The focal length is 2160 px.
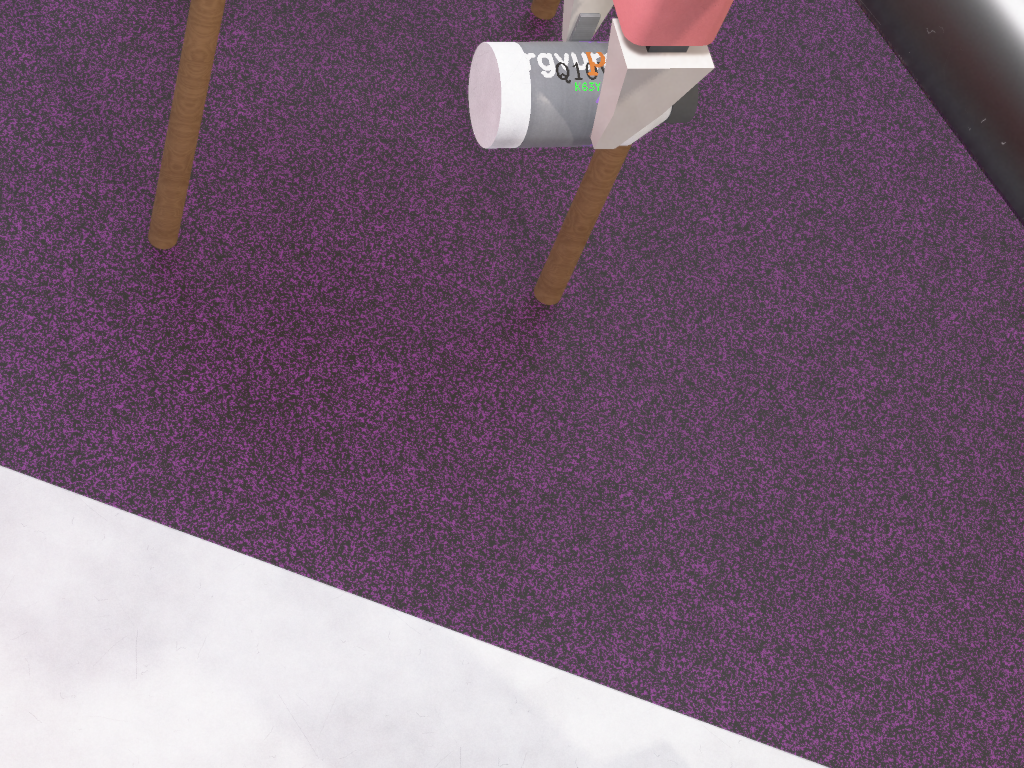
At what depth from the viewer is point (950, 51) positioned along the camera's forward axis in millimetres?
749

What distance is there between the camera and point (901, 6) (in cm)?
76.6

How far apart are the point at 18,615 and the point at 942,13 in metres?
0.626

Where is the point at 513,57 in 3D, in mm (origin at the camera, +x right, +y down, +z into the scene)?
(1, -157, 1040)

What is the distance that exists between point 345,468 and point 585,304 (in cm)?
32.3

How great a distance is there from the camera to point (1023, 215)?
29.08 inches

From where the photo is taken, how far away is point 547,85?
1040mm

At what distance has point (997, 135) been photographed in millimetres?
735

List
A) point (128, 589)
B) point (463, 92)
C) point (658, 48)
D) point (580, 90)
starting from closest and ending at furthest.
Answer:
point (658, 48)
point (580, 90)
point (128, 589)
point (463, 92)

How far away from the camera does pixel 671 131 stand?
7.555 ft

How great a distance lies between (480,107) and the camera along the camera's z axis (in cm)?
106.4

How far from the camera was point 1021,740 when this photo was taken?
6.554ft

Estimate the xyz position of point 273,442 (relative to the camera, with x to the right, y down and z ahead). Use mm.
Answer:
(-217, 53, 1973)

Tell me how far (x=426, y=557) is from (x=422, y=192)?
16.38 inches

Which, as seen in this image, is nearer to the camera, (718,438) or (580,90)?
(580,90)

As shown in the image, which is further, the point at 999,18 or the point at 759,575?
the point at 759,575

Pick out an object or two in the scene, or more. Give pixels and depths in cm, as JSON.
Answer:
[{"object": "bottle", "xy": [546, 94], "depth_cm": 104.0}]

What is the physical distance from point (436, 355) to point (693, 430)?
0.260 m
